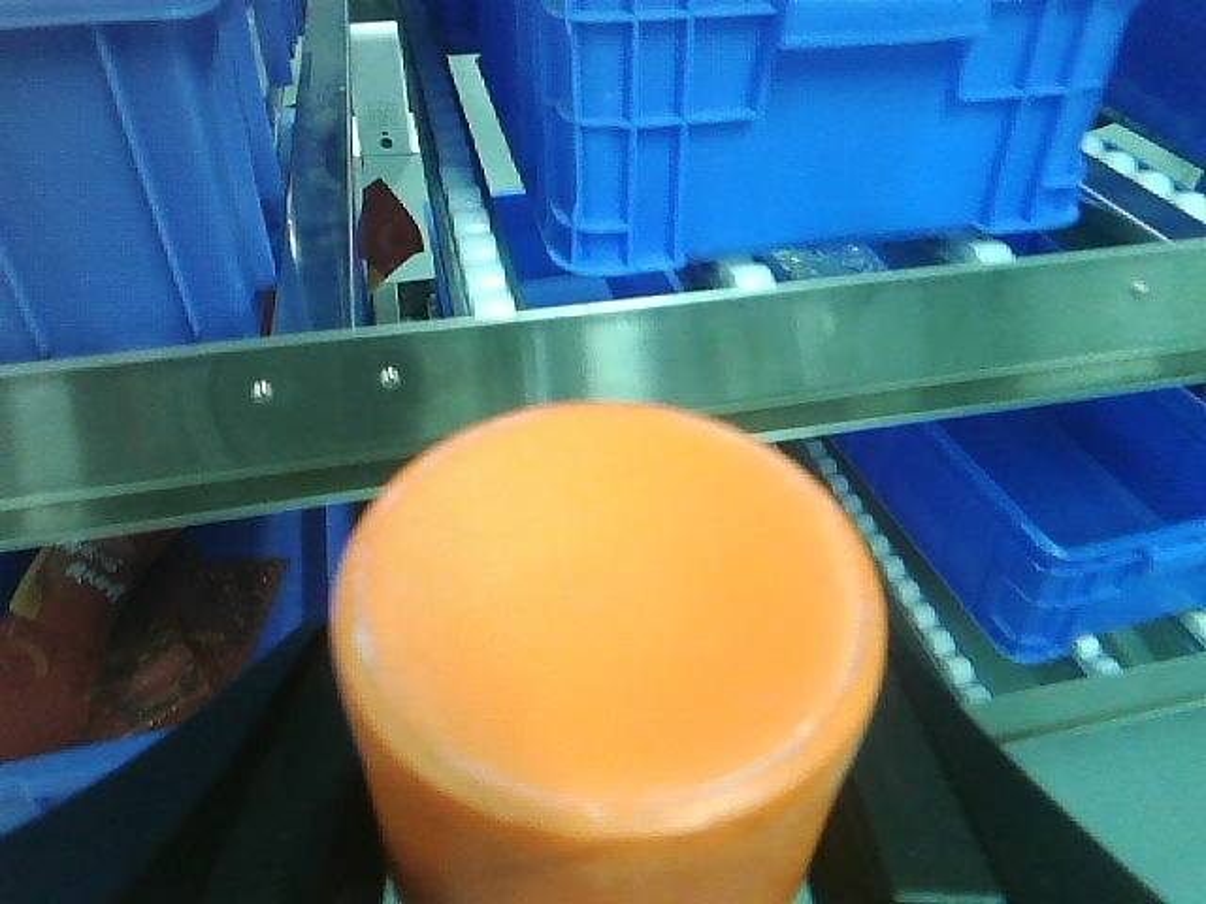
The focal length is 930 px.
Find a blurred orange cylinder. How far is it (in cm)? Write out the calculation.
Location: (607, 643)
Edge pixels: (332, 652), (886, 652)
Span in the image = 886 - 332 = 554 px
Actual span ~ 4.7 cm
Distance = focal length * actual span / span in the image = 930 * 4.7 / 554 = 7.9 cm
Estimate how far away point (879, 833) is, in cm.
7.6
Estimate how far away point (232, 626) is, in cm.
87.1
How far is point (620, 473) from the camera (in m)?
0.091
